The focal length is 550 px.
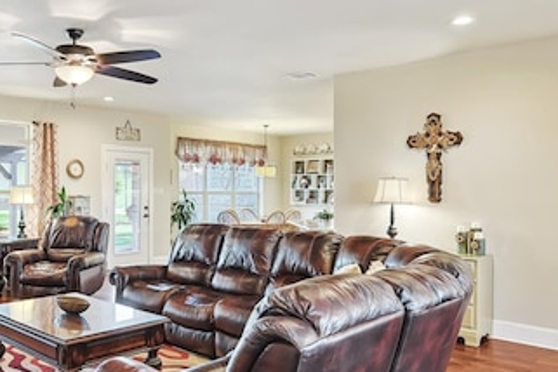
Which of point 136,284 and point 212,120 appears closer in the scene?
point 136,284

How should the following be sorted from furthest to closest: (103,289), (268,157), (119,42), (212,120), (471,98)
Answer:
(268,157), (212,120), (103,289), (471,98), (119,42)

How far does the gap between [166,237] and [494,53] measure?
5.93m

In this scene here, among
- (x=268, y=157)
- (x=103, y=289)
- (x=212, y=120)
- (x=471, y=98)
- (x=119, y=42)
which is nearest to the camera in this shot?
(x=119, y=42)

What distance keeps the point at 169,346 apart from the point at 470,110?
331cm

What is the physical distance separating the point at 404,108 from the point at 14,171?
4.99 metres

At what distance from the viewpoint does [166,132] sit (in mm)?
9060

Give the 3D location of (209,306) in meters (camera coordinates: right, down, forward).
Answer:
(-0.52, 0.88, 3.96)

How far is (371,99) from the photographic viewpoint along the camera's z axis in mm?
5796

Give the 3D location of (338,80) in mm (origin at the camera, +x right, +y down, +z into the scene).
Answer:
(589, -1120, 6038)

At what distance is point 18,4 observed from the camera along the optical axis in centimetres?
335

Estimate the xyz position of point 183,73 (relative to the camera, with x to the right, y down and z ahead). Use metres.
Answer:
(-1.03, -1.19, 5.73)

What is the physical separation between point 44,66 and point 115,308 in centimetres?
279

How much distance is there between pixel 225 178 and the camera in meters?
10.9

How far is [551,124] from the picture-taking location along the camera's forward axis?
15.8ft

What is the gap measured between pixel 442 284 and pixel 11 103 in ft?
20.2

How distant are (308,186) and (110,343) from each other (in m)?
8.85

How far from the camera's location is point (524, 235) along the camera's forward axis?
4.94 m

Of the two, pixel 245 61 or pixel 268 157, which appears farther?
pixel 268 157

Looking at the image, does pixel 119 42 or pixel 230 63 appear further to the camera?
pixel 230 63

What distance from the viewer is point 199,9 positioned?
145 inches

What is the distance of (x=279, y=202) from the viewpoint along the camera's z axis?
470 inches

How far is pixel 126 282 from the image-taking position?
175 inches
